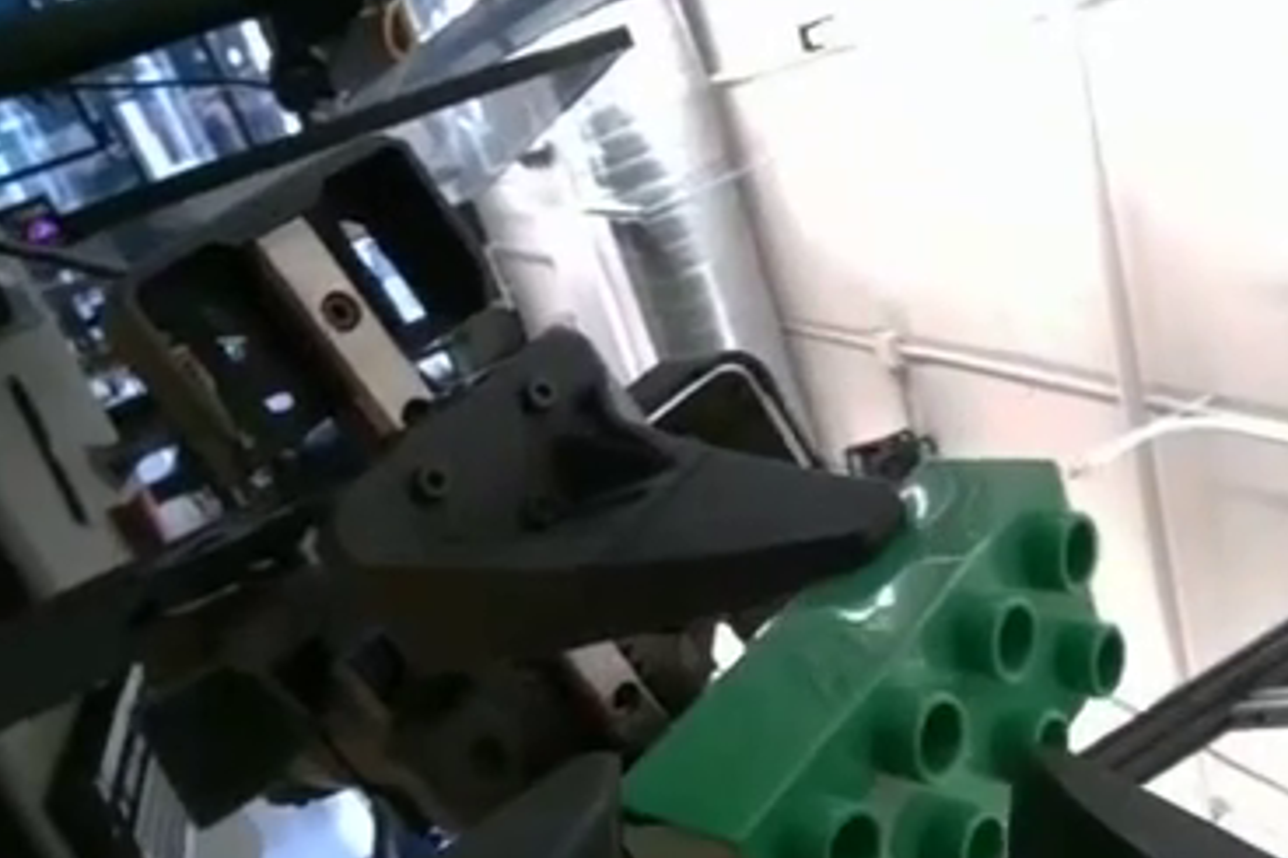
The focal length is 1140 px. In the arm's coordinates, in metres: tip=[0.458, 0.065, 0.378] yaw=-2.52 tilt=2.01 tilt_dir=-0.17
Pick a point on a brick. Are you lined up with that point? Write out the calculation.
Brick: pixel (929, 716)
Where the gripper would land, going straight down: (813, 783)
Gap right in the picture: about 0.000 m
Gap up in the picture: about 0.004 m
Picture right, in the arm's axes = (cos(yaw), sin(yaw)) = (cos(-2.52), sin(-2.52)) = (-0.813, -0.582)
Picture up, in the arm's axes = (-sin(yaw), cos(yaw)) = (0.582, -0.813)
Move = gap right * picture right + gap up * picture up = 0.000 * (-0.813, -0.582) + 0.004 * (0.582, -0.813) = (0.002, -0.003) m
Target = tip + move = (0.458, 0.065) + (0.002, -0.003) = (0.460, 0.062) m
Distance to move = sqrt(0.002^2 + (-0.003)^2) = 0.004 m
Lined up (within 0.02 m)? 0.004 < 0.02, so yes
